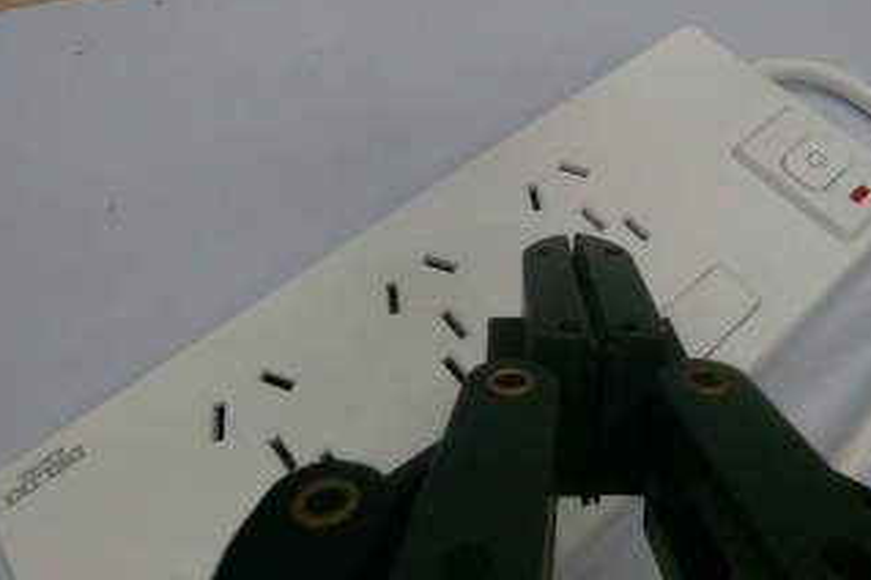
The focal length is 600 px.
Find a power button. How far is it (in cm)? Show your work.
Pixel: (817, 162)
Edges: (801, 144), (833, 177)
Span in the image = sqrt((833 - 801)^2 + (177 - 144)^2) = 46 px
Physical span: about 1.2 cm
Distance = focal length * physical span / span in the image = 600 * 1.2 / 46 = 15.7 cm
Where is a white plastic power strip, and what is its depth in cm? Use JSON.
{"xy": [686, 162], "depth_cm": 16.0}
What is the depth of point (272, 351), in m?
0.131
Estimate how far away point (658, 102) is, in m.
0.171
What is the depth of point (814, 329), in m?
0.163
